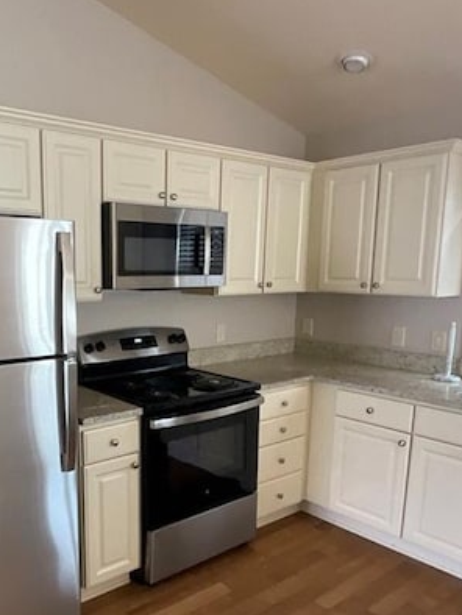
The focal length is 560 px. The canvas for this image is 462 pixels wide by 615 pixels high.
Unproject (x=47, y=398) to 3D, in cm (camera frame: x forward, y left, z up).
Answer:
(196, 68, -34)

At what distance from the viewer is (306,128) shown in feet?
13.4

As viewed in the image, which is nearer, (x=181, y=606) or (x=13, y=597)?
(x=13, y=597)

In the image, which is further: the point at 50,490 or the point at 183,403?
the point at 183,403

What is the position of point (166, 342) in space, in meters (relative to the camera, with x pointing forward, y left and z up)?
(3.26, 0.40, -0.22)

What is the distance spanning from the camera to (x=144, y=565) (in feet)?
8.29

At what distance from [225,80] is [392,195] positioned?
4.00 feet

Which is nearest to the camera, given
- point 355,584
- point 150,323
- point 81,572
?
point 81,572

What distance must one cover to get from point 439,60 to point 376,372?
5.51ft

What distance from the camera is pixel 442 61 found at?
3161 millimetres

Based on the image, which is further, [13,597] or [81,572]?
[81,572]

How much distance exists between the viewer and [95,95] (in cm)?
302

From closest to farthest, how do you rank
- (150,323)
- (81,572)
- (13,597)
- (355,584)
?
(13,597) < (81,572) < (355,584) < (150,323)

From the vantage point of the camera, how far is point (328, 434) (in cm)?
333

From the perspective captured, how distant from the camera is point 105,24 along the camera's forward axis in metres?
3.05

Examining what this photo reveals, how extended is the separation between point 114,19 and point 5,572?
277cm

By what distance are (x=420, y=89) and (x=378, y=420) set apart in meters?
1.83

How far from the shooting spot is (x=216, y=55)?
132 inches

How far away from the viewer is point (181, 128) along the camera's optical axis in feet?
11.3

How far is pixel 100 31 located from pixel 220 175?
961 mm

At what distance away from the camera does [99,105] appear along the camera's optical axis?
3.04m

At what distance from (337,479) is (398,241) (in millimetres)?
1411

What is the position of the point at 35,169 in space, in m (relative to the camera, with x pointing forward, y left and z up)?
(2.40, 0.86, 0.59)
